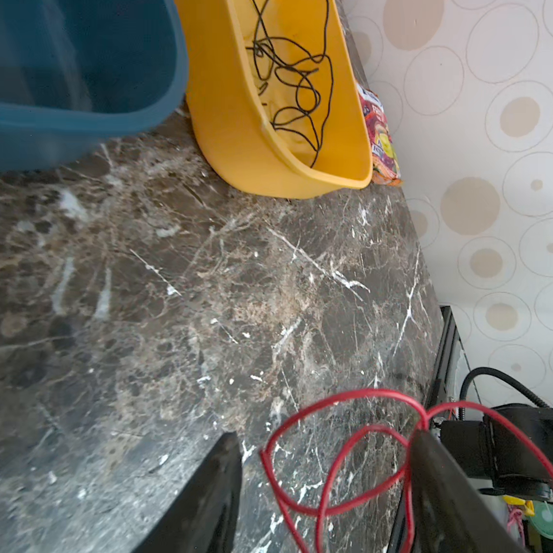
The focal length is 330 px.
how to center the jaws on the yellow tray at x=256, y=157? left or right, up or down, how much
Answer in mm.
Answer: 37 mm to the left; 54 mm up
What is the remaining forward travel for the fingers to reach the yellow tray at x=256, y=157 (mm)?
Answer: around 134 mm
